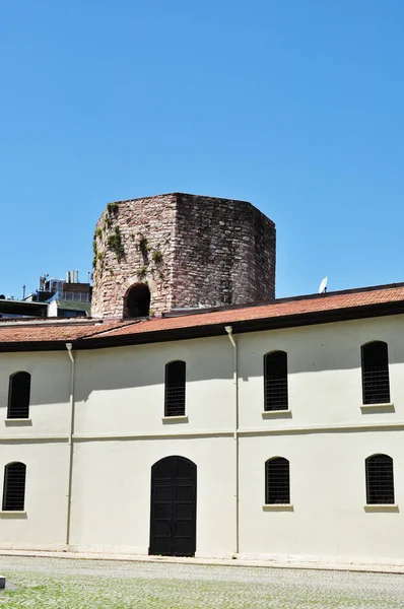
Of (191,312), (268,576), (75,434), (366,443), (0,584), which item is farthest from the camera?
(191,312)

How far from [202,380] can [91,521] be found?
16.4 ft

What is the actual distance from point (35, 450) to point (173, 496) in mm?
4587

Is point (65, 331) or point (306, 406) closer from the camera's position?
point (306, 406)

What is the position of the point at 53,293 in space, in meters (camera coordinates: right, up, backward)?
(-12.12, 0.87, -70.94)

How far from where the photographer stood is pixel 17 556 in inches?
877

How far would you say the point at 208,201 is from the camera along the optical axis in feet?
110

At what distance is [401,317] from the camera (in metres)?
20.3

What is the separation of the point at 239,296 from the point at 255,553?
13842 millimetres

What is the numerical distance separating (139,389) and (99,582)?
9051mm

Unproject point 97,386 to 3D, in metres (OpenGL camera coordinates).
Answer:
(-2.96, -2.32, -24.73)

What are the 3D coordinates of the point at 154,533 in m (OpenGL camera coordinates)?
(-1.23, -5.96, -22.67)

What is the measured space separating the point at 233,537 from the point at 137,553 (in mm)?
2868

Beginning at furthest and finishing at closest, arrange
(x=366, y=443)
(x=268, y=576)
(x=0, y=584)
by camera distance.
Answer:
(x=366, y=443), (x=268, y=576), (x=0, y=584)

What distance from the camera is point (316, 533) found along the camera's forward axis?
66.7 ft

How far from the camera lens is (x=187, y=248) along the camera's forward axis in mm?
33219

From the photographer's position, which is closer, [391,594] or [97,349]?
[391,594]

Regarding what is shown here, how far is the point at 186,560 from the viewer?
821 inches

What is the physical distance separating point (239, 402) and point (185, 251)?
1190 centimetres

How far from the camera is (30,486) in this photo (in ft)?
80.4

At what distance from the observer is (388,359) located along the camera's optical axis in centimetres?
2039

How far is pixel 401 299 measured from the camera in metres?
20.4

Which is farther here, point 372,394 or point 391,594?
point 372,394
